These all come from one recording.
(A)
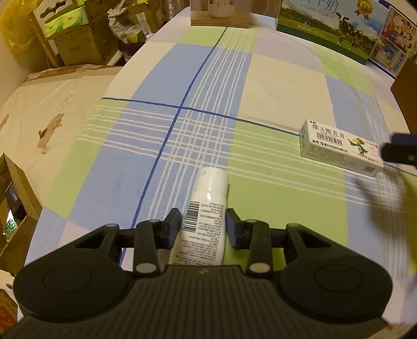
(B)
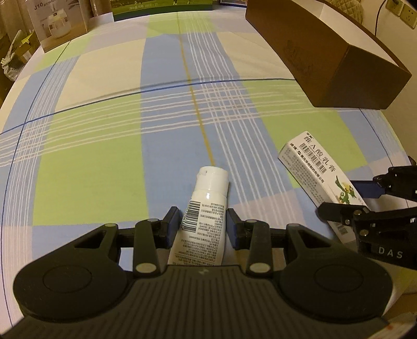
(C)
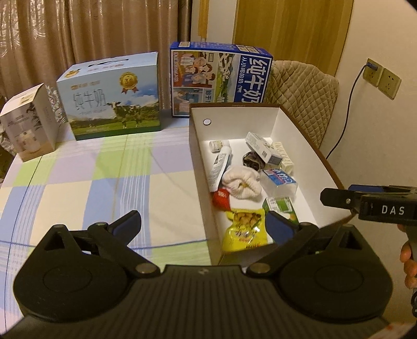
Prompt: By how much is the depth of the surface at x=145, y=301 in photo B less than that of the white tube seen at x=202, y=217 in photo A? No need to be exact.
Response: 98 mm

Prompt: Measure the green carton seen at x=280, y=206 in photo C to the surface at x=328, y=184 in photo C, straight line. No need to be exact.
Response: 108 mm

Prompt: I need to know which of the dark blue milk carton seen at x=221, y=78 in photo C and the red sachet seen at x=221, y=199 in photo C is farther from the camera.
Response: the dark blue milk carton

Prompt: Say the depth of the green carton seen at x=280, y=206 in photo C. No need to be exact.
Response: 358 mm

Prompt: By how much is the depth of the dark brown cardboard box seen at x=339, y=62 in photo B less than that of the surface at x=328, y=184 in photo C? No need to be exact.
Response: 153 mm

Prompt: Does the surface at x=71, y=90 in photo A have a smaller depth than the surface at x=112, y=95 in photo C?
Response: no

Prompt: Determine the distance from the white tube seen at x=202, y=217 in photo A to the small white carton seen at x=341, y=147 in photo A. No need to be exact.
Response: 176 mm

